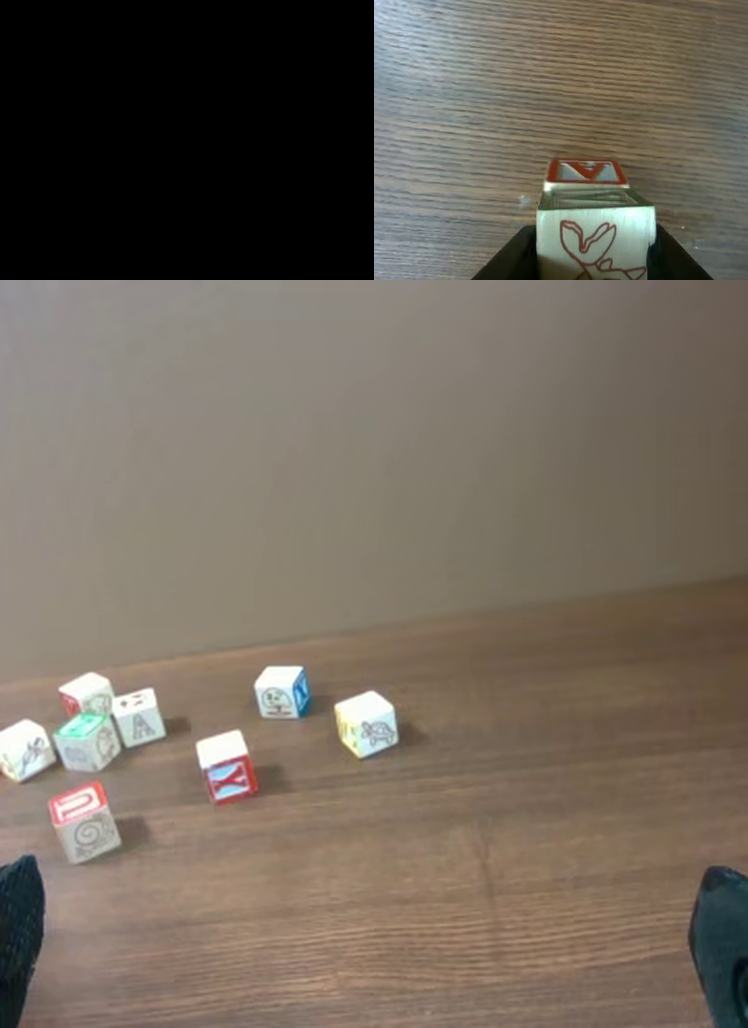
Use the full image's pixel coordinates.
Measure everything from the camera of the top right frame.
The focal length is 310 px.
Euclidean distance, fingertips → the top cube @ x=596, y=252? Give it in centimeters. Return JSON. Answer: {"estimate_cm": 1.3}
